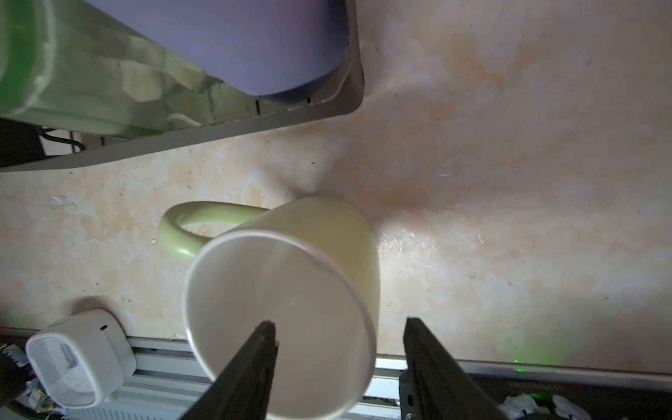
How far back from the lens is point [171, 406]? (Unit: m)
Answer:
0.28 meters.
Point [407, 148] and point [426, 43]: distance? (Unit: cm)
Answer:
6 centimeters.
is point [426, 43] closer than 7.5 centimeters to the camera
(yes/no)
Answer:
No.
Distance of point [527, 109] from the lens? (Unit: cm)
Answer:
15 centimeters.
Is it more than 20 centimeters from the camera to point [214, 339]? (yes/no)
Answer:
No.
